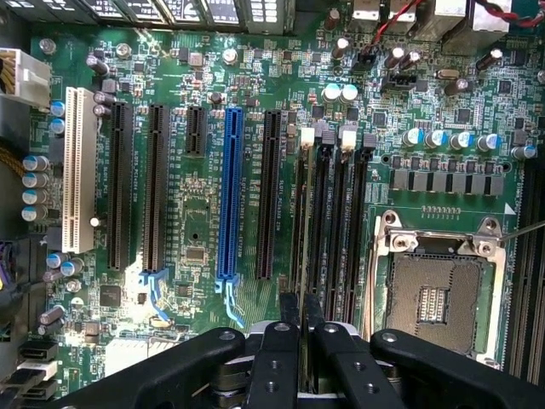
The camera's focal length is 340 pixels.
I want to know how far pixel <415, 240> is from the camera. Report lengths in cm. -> Roughly 18.1 cm.
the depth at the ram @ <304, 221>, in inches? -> 7.1 in, roughly.
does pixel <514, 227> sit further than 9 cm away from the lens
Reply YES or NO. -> YES
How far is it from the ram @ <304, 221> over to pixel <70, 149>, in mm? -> Close to 126 mm.
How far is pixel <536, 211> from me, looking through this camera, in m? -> 0.181 m from the camera.
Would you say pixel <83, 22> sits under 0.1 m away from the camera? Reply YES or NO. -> NO
